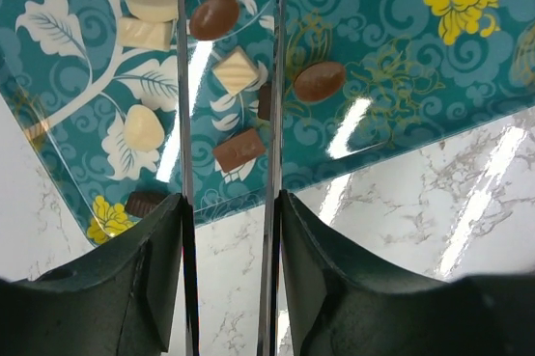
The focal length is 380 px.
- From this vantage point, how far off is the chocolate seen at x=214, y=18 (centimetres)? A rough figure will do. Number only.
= 25
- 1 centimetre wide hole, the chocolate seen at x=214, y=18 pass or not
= No.
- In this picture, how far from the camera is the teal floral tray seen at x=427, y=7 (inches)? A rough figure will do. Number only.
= 10
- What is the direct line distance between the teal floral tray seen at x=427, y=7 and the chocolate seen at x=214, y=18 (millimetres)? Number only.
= 145
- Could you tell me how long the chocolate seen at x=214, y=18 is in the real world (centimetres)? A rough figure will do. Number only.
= 4
